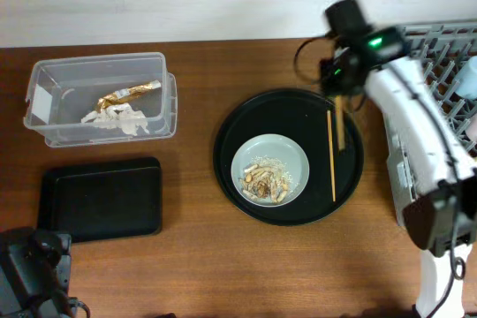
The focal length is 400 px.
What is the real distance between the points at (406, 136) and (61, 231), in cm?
45.0
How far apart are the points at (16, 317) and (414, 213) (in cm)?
45.3
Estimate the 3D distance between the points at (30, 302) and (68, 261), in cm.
12.8
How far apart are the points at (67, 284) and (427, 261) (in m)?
0.48
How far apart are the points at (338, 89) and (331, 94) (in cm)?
1.5
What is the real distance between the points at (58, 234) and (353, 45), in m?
0.47
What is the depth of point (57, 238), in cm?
47.4
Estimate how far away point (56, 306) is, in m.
0.36
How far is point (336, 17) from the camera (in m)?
0.63
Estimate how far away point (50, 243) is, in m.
0.47
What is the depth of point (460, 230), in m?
0.53
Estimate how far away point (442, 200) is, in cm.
47.6
